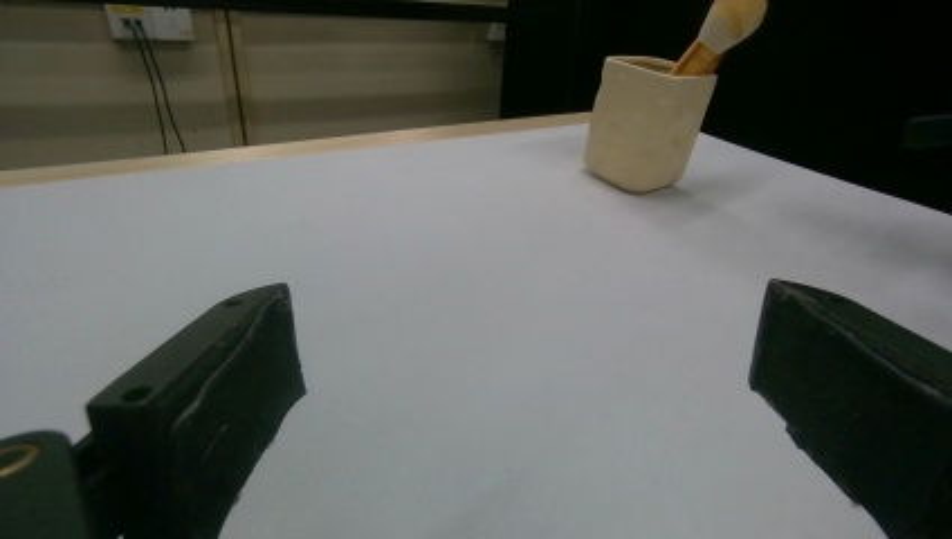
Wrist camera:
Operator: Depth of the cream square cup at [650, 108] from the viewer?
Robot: It's 42 centimeters away.
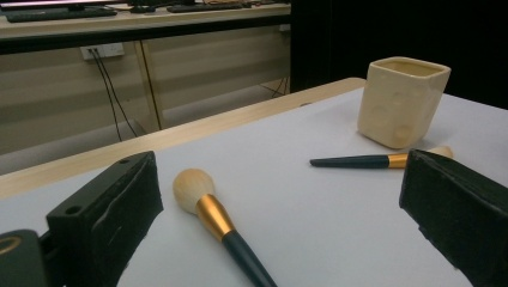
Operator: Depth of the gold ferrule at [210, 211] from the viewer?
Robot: It's 24 centimeters away.
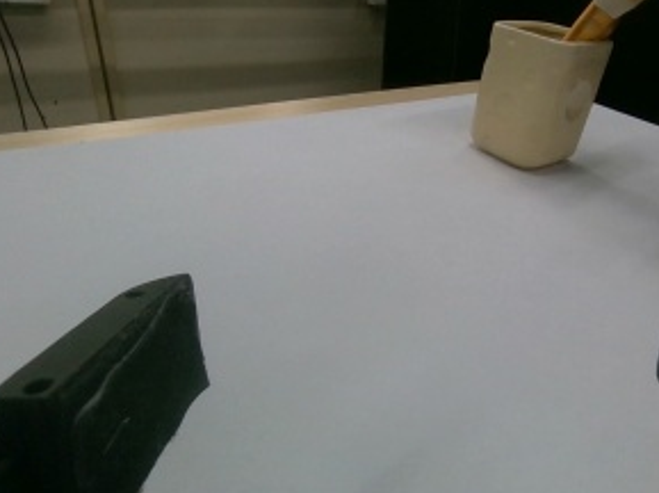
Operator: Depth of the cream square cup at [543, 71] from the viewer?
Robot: It's 39 centimeters away.
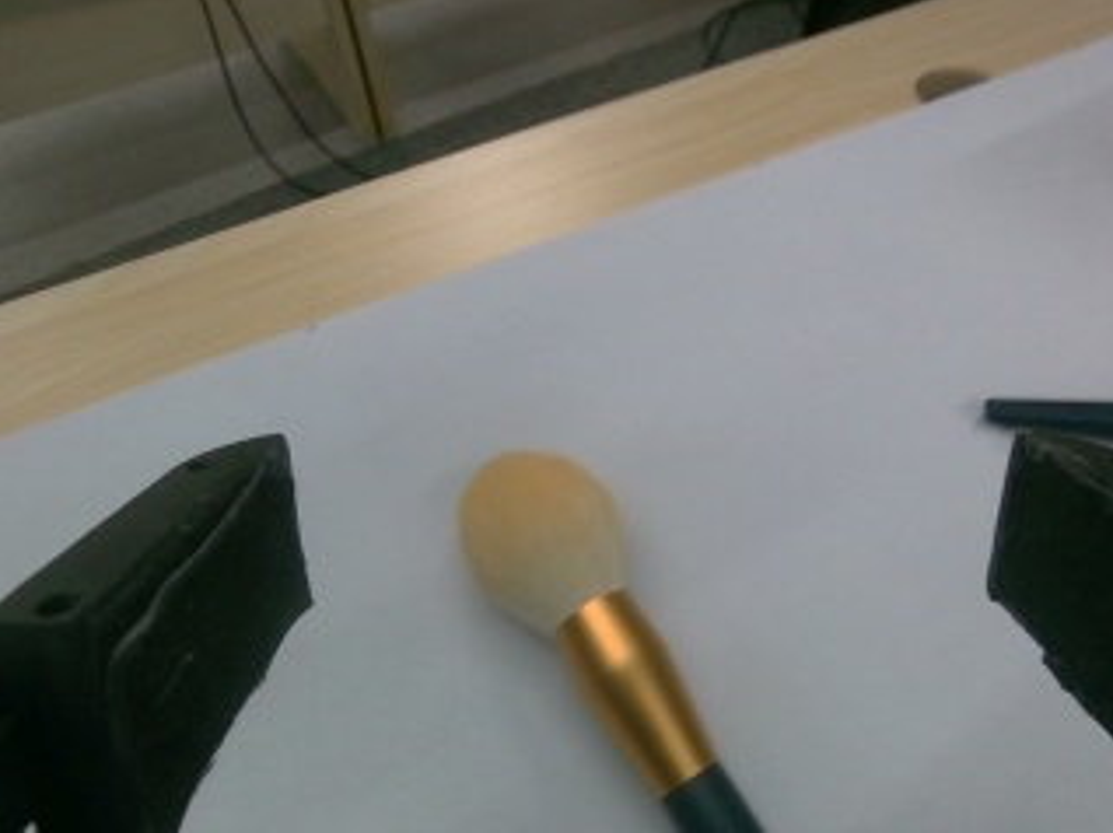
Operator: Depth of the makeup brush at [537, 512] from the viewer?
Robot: It's 19 centimeters away.
